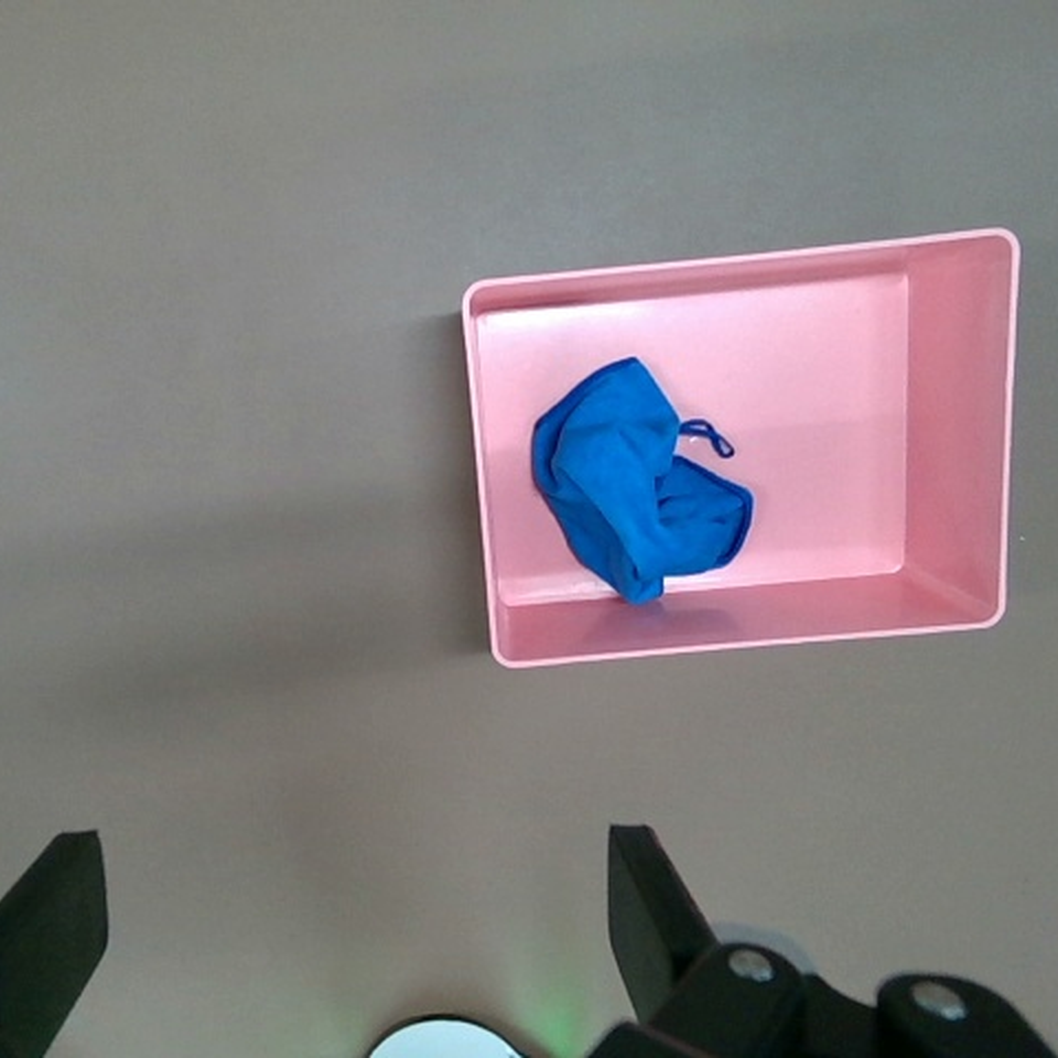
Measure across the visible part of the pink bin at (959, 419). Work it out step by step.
Physical size ≈ 33.5 cm
Opposite edges: (477, 473), (1011, 426)
Size in pixels = √((1011 − 477)² + (473 − 426)²) = 536 px
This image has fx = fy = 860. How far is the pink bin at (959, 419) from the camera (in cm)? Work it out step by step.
Depth = focal length × physical size / size in pixels = 860 × 33.5 / 536 = 53.8 cm
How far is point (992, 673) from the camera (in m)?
0.638
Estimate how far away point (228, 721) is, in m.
0.670
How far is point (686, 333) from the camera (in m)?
0.596
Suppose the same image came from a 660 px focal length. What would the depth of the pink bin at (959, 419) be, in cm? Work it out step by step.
Depth = focal length × physical size / size in pixels = 660 × 33.5 / 536 = 41.2 cm
